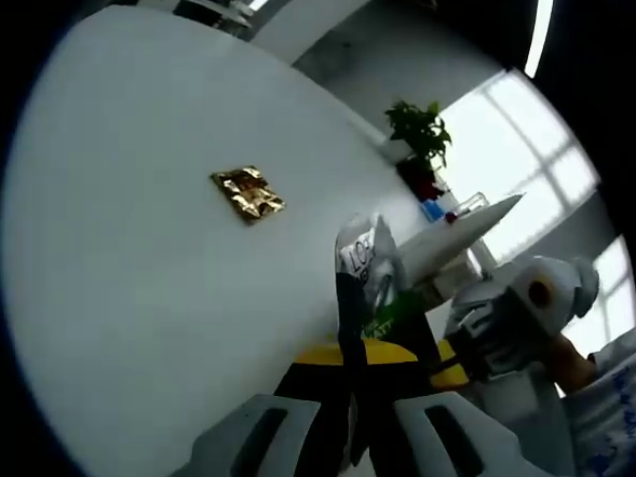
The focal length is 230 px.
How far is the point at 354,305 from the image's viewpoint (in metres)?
0.101

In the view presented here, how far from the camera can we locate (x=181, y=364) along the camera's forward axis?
3.76 inches

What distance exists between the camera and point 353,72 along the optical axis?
7.597 feet

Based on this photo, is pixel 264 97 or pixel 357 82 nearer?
pixel 264 97

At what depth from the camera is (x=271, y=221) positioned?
0.708 ft

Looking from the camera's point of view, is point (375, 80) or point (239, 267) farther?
point (375, 80)

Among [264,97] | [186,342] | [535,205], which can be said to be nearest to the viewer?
[186,342]

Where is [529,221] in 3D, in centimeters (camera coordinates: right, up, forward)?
(210.9, 18.7, 156.7)

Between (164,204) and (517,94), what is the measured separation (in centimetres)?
301.5

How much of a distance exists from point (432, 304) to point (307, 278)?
0.114 meters

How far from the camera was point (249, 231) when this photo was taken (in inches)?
7.50

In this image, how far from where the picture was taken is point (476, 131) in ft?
5.841

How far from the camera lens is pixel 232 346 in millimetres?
123

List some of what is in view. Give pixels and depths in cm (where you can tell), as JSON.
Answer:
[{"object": "pouch", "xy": [361, 267]}, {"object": "potted plant", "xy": [418, 145], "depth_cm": 90.5}, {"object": "white table", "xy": [143, 280]}]

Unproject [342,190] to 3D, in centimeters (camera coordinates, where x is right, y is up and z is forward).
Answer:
(4.1, 8.1, 38.0)

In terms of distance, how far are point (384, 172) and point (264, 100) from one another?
0.506 m

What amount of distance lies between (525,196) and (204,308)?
2.618m

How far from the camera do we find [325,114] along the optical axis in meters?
0.664
